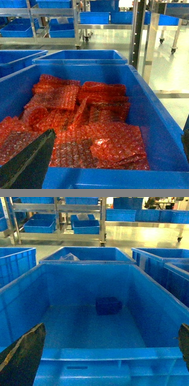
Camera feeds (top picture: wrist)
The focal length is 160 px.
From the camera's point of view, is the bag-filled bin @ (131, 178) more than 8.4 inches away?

No

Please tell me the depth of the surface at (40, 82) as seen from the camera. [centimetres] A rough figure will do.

53 centimetres

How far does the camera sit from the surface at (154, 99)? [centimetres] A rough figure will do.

27 centimetres

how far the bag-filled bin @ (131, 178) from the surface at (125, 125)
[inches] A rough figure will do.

8 inches

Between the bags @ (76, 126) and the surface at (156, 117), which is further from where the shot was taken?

The bags @ (76, 126)

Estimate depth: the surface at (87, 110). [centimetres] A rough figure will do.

40 centimetres

